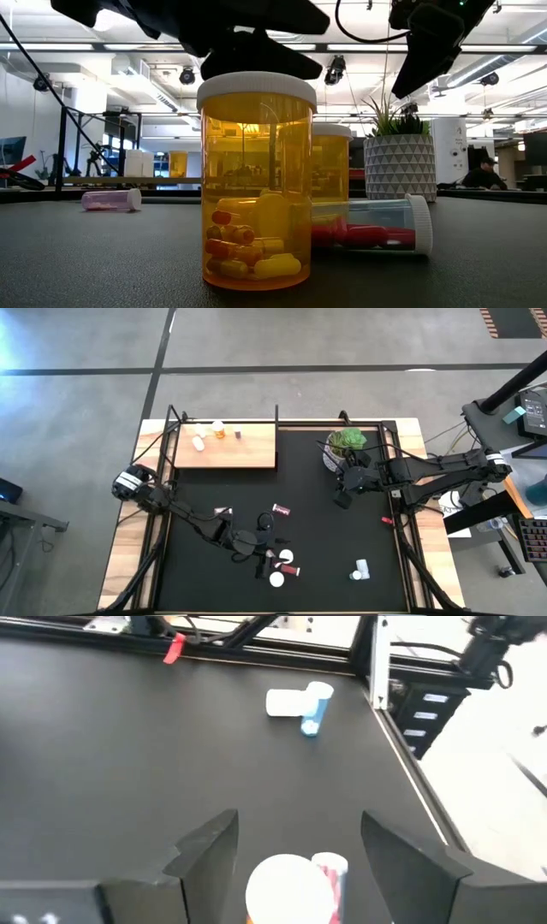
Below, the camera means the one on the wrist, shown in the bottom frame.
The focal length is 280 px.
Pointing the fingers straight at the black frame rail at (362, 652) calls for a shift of 5.3 inches right and 3.4 inches up.
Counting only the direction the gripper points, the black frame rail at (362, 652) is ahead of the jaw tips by 16.0 inches.
